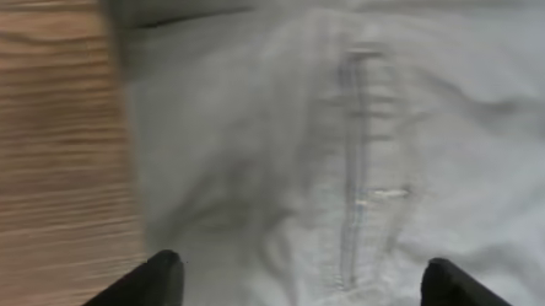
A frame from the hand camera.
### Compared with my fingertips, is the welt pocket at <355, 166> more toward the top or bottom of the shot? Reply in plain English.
The welt pocket at <355, 166> is closer to the top edge than the fingertips.

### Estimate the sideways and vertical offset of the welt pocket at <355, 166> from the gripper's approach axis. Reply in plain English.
To line the gripper up with the welt pocket at <355, 166> in its own frame, it should move 2.7 cm right and 3.7 cm down.

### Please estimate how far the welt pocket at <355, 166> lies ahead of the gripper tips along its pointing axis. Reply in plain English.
To be level with the welt pocket at <355, 166>, the gripper must still advance 11.0 cm.

